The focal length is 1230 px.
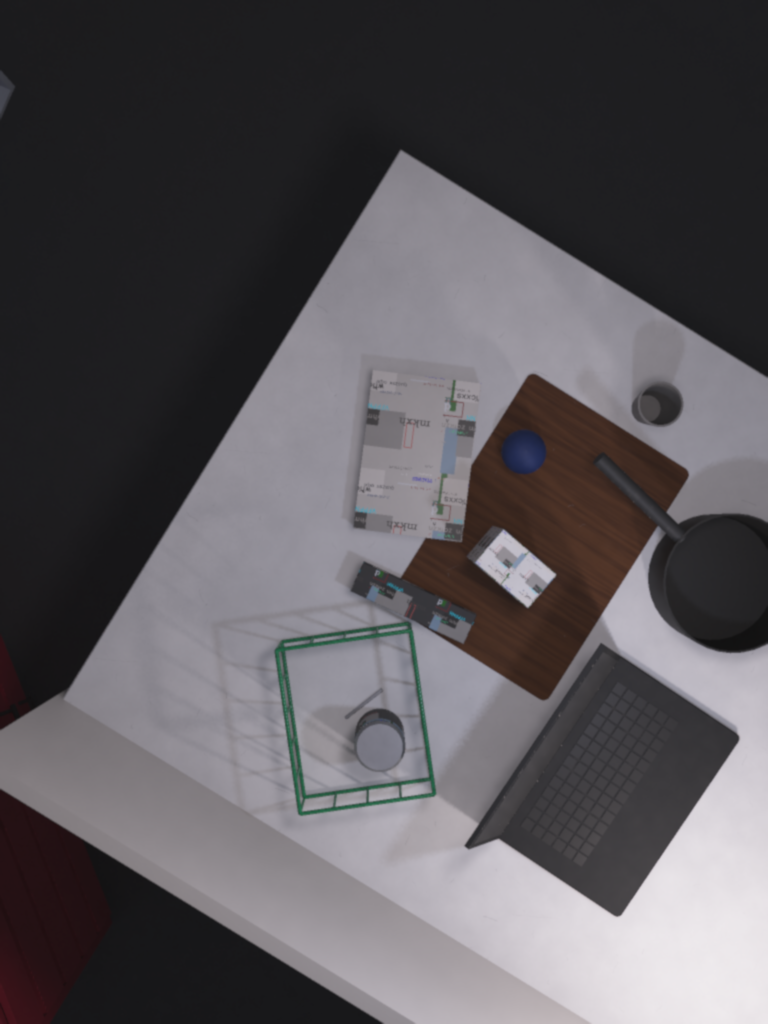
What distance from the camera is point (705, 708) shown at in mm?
1867

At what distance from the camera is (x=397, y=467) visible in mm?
1832

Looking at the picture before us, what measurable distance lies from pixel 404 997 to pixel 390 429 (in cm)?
78.9

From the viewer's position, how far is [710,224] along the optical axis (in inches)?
99.53

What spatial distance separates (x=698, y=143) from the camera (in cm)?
252.5

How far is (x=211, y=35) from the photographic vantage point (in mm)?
2519

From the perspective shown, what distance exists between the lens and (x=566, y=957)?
187.2 centimetres

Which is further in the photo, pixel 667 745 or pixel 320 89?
pixel 320 89

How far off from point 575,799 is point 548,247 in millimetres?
836

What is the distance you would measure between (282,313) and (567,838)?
122.6cm

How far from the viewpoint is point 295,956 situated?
57.92 inches

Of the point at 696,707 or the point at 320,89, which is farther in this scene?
the point at 320,89

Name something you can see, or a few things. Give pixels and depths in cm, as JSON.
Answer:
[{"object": "box", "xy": [511, 565], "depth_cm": 169.9}, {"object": "cup", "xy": [658, 404], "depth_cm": 185.6}]

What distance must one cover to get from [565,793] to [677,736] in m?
0.190

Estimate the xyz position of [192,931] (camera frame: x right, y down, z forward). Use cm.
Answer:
(-39.7, 87.1, 254.6)

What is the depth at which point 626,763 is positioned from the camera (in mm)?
1855

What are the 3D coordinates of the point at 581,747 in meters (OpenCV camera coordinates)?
(0.299, 0.356, 1.855)

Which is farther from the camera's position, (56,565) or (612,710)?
(56,565)
